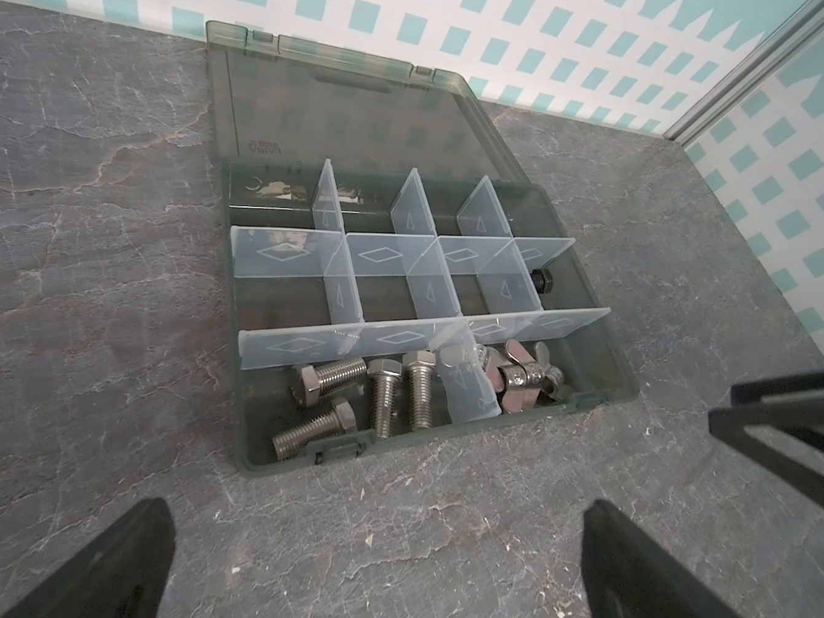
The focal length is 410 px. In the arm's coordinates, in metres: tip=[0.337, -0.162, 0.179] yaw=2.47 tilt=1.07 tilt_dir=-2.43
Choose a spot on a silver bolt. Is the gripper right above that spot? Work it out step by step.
Silver bolt: at (337, 421)
Where the gripper would land: (263, 557)
Offset right in the picture ≈ 0.032 m
Offset up in the picture ≈ 0.066 m
Picture right, in the arm's axes = (cos(yaw), sin(yaw)) = (cos(2.47), sin(2.47)) = (-0.783, 0.622)
Picture up, in the arm's axes = (-sin(yaw), cos(yaw)) = (-0.622, -0.783)
Move = offset right * picture right + offset up * picture up = 0.032 * (-0.783, 0.622) + 0.066 * (-0.622, -0.783) = (-0.066, -0.032) m
Goal = tip + move = (0.337, -0.162) + (-0.066, -0.032) = (0.271, -0.194) m
Length of the move = sqrt((-0.066)^2 + (-0.032)^2) = 0.073 m
Lined up (within 0.02 m)? 0.073 >= 0.02, so no
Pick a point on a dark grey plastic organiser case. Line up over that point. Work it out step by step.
Dark grey plastic organiser case: at (345, 236)
Where the gripper would land: (263, 557)
Offset right in the picture ≈ 0.022 m
Offset up in the picture ≈ 0.171 m
Picture right, in the arm's axes = (cos(yaw), sin(yaw)) = (cos(2.47), sin(2.47)) = (-0.783, 0.622)
Picture up, in the arm's axes = (-sin(yaw), cos(yaw)) = (-0.622, -0.783)
Move = offset right * picture right + offset up * picture up = 0.022 * (-0.783, 0.622) + 0.171 * (-0.622, -0.783) = (-0.124, -0.120) m
Goal = tip + move = (0.337, -0.162) + (-0.124, -0.120) = (0.213, -0.282) m
Length of the move = sqrt((-0.124)^2 + (-0.120)^2) = 0.173 m
Lined up already (within 0.02 m)? 0.173 >= 0.02, so no
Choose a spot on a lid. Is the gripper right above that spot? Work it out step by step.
Lid: at (312, 103)
Where the gripper would land: (263, 557)
Offset right in the picture ≈ -0.003 m
Offset up in the picture ≈ 0.367 m
Picture right, in the arm's axes = (cos(yaw), sin(yaw)) = (cos(2.47), sin(2.47)) = (-0.783, 0.622)
Picture up, in the arm's axes = (-sin(yaw), cos(yaw)) = (-0.622, -0.783)
Move = offset right * picture right + offset up * picture up = -0.003 * (-0.783, 0.622) + 0.367 * (-0.622, -0.783) = (-0.226, -0.289) m
Goal = tip + move = (0.337, -0.162) + (-0.226, -0.289) = (0.111, -0.451) m
Length of the move = sqrt((-0.226)^2 + (-0.289)^2) = 0.367 m
Lined up (within 0.02 m)? 0.367 >= 0.02, so no
